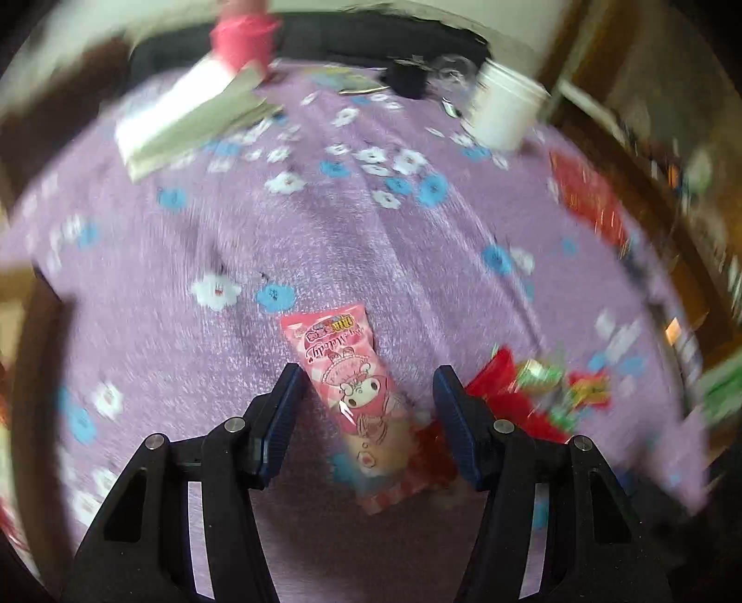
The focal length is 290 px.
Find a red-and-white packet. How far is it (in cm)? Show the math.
Pixel: (330, 342)
Opposite edges: (327, 415), (395, 385)
Size in pixels = sqrt((395 - 327)^2 + (415 - 385)^2) = 74 px
Real size: about 3.1 cm
Depth = focal length * real size / size in pixels = 290 * 3.1 / 74 = 12.1 cm
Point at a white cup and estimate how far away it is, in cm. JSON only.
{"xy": [503, 109], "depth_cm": 24.5}
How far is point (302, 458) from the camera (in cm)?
10.6
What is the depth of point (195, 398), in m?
0.107
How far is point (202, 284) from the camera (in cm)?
13.5
